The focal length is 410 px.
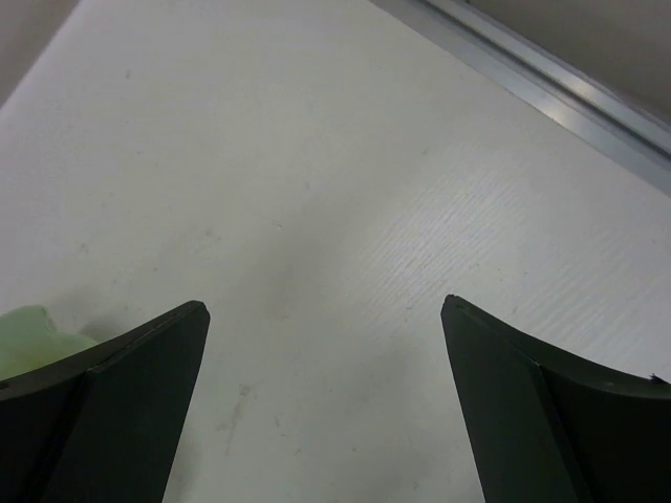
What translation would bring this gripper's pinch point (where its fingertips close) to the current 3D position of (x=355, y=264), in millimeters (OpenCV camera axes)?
(18, -13, 144)

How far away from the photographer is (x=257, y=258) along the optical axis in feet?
1.059

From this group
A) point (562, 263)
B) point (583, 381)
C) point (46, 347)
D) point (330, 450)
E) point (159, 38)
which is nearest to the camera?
point (583, 381)

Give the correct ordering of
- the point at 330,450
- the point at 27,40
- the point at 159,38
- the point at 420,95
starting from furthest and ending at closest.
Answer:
1. the point at 27,40
2. the point at 159,38
3. the point at 420,95
4. the point at 330,450

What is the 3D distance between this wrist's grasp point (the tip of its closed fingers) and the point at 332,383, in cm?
15.2

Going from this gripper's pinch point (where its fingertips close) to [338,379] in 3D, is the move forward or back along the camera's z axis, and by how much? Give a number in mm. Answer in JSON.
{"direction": "forward", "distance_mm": 135}

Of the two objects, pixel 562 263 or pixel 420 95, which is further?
pixel 420 95

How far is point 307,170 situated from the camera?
32.0 centimetres

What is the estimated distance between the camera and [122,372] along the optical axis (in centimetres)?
9.2

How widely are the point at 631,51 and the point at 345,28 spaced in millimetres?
200

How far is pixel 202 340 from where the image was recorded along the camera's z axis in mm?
145

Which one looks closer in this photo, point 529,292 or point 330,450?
point 529,292

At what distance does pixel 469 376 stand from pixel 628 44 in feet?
0.822

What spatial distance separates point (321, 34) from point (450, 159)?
15.8 cm

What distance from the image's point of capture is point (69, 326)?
383 millimetres

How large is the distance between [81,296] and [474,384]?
388mm

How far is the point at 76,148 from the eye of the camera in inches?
16.58

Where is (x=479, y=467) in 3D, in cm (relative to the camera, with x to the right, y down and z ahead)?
(3.9, 5.8, 11.1)

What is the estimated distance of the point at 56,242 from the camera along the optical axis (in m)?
0.408

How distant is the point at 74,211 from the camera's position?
406 mm

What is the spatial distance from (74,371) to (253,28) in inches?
14.20

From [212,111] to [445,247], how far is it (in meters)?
0.238

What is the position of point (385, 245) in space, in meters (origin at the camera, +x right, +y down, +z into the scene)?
(0.033, -0.007, 0.288)

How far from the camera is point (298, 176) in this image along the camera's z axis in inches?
12.68

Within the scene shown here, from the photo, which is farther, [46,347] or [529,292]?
[46,347]

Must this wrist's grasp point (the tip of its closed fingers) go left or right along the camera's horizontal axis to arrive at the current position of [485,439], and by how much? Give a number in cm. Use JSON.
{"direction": "right", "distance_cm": 4.3}

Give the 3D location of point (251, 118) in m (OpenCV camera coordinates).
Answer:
(-0.073, -0.115, 0.348)
